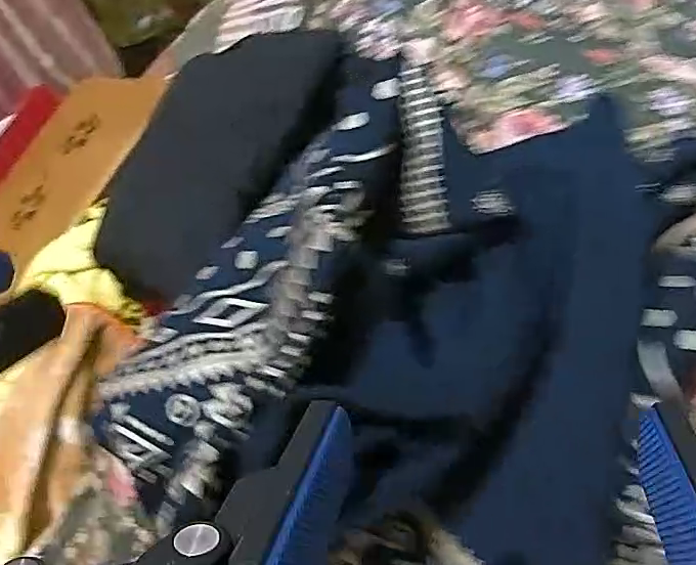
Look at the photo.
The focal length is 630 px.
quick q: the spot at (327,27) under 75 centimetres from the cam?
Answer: Yes
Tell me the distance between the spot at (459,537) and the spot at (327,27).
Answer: The Euclidean distance from the spot at (459,537) to the spot at (327,27) measures 48.4 centimetres.
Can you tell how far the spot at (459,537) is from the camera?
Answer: Measured from the camera, the spot at (459,537) is 20.3 centimetres away.
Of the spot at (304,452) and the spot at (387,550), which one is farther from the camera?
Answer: Of the spot at (387,550) and the spot at (304,452), the one sitting further away is the spot at (387,550).
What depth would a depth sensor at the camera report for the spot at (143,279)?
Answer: By my estimate, the spot at (143,279) is 44.4 centimetres from the camera.
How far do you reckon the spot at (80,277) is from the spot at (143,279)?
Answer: The spot at (80,277) and the spot at (143,279) sit about 15.9 centimetres from each other.
